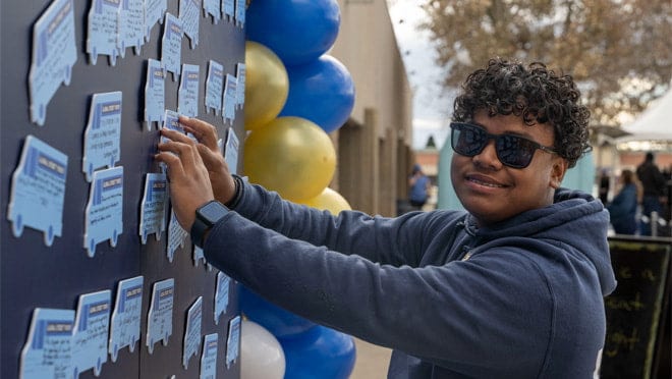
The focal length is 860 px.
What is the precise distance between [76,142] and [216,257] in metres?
0.44

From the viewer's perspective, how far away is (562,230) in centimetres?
216

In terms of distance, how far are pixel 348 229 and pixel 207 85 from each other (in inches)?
26.0

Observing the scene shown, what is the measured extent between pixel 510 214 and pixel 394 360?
623 mm

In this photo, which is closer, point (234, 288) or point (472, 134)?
point (472, 134)

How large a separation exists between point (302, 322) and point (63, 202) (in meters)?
2.14

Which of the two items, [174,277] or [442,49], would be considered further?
[442,49]

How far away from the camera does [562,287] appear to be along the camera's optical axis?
6.66ft

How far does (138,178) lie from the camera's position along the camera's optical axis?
1.97 m

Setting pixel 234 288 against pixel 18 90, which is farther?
pixel 234 288

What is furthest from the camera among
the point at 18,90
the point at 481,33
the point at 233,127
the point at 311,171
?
the point at 481,33

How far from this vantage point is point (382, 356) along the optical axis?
7.52 metres

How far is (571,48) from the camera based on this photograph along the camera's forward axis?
2245 cm

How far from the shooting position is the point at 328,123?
3957 millimetres

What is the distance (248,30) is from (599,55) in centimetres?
2126

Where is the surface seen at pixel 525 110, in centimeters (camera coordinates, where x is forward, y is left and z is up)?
(223, -49, 20)

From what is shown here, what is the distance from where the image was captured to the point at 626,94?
28.1 meters

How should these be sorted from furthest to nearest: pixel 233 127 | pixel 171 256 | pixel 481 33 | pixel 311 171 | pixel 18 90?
pixel 481 33 > pixel 311 171 > pixel 233 127 > pixel 171 256 > pixel 18 90

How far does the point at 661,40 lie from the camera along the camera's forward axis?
25.2 meters

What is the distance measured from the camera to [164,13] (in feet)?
6.79

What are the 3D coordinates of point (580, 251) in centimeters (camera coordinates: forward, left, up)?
(218, -62, -16)

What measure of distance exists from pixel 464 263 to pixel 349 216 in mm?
826

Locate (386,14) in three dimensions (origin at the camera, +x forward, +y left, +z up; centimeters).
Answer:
(1845, -108, 374)
